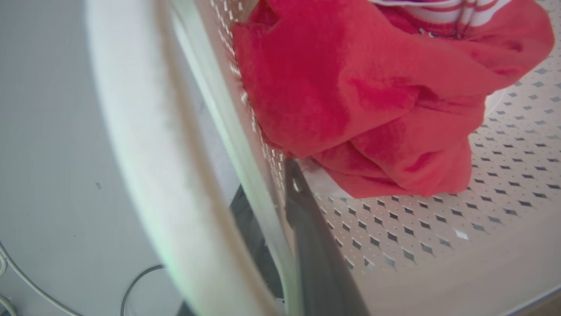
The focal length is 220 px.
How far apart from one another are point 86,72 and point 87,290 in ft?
1.393

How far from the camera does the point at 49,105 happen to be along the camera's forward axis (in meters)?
0.373

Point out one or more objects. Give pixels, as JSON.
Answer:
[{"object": "white handle", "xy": [145, 154]}]

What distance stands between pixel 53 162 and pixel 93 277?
235mm

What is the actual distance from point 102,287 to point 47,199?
0.200m

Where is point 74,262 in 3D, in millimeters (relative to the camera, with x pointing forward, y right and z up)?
(398, -401, -219)

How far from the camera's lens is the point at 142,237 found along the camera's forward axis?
1.308ft

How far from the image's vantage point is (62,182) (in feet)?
1.265

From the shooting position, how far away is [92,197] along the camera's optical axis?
390 mm

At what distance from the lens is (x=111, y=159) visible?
392 mm

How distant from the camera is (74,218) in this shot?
38.9cm

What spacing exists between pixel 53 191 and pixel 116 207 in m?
0.124

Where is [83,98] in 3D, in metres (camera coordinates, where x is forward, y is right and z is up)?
(0.375, -0.352, 0.093)

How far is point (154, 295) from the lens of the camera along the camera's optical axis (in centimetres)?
41.5

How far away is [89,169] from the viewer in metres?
0.391
